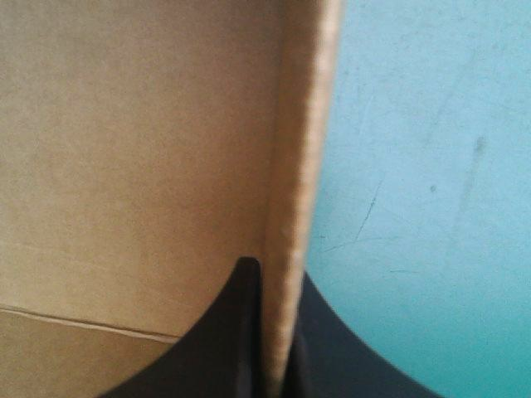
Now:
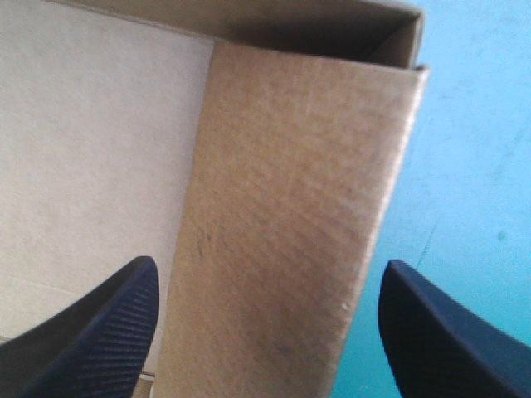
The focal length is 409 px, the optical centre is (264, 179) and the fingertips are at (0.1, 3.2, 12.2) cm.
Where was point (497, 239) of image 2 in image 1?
[430, 191]
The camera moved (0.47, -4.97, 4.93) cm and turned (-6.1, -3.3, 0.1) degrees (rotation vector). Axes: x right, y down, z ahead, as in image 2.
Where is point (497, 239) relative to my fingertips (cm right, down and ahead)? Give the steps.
Same point in image 1: (430, 191)
Lens distortion: small
Corrected for the turn = (430, 191) rotated by (6.1, 3.3, -0.1) degrees = (459, 147)
Disparity in y = 147 - 239 = -92 px
Pixels from centre = 147 - 179 = -32 px
Depth = (focal length * move down - pixels from centre * move ahead) / disparity = (409 * (-4.97) - (-32) * 4.93) / (-92) = (-2032.73 - (-157.76)) / (-92) = -1874.97 / (-92) = 20.4 cm
Right of the camera ≈ 11.5 cm
Down from the camera ≈ 2.9 cm
From the fingertips = (right, down, depth) - fingertips = (11.5, 2.9, 20.4) - (0.1, 3.2, 12.2) = (11.4, -0.3, 8.2) cm
Between the fingers? no
